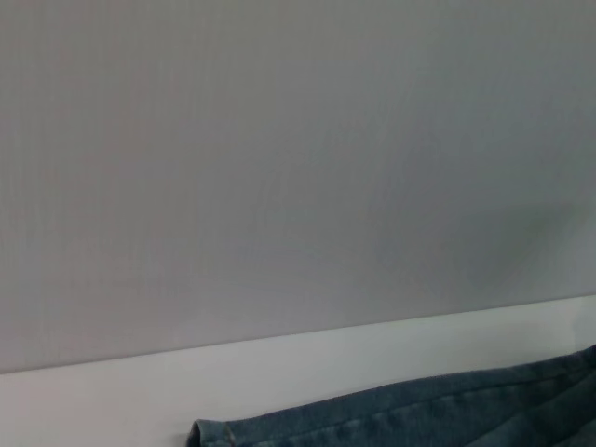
Question: How far back from pixel (20, 252) is pixel (180, 352) along the optical axis? Reply in plain English.
Answer: Pixel (180, 352) is more remote from the camera than pixel (20, 252) by 7.5 cm.

Question: What distance separates pixel (261, 350) from the camera? Reply in plain English.
Answer: In this image, the depth of pixel (261, 350) is roughly 35.9 cm.

Question: Which sits closer to the camera, pixel (24, 307) or pixel (417, 282), in this frame? Reply in plain English.
Answer: The nearer to the camera, of pixel (24, 307) and pixel (417, 282), is pixel (24, 307).

Question: Estimate the distance from the camera to pixel (96, 159). Reply in plain English.
Answer: Pixel (96, 159) has a depth from the camera of 25.8 cm.

